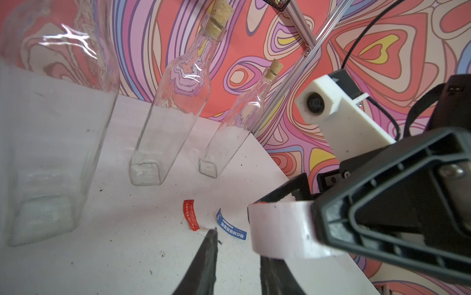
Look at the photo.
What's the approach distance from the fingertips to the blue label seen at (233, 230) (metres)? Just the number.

0.154

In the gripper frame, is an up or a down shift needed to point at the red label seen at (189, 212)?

down

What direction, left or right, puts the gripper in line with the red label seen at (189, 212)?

left

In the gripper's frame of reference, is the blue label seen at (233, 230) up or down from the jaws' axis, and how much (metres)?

down by 0.198

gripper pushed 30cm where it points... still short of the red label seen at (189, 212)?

No.

